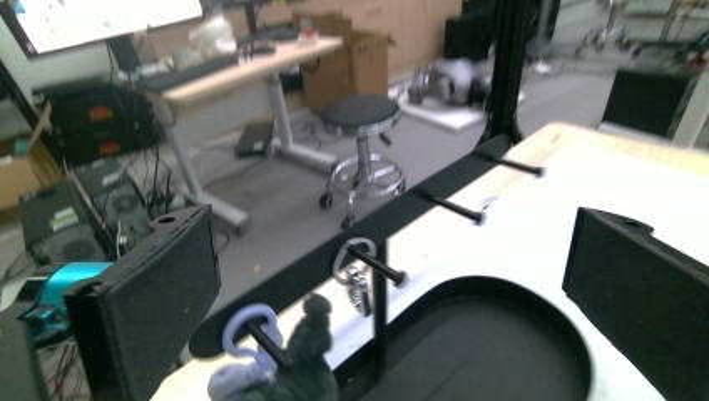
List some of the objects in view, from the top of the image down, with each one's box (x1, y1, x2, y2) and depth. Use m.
- cardboard box: [294, 13, 388, 112], 2.090 m
- black computer tower: [443, 13, 493, 62], 2.952 m
- wooden top desk: [149, 37, 343, 232], 1.454 m
- black computer tower: [602, 67, 699, 139], 1.810 m
- black round stool: [319, 95, 405, 229], 1.572 m
- wooden top desk: [154, 124, 709, 401], 0.453 m
- black computer tower: [74, 157, 152, 252], 1.325 m
- black computer tower: [20, 180, 114, 264], 1.087 m
- black round tray: [341, 277, 592, 401], 0.347 m
- dark green plush toy: [239, 294, 338, 401], 0.201 m

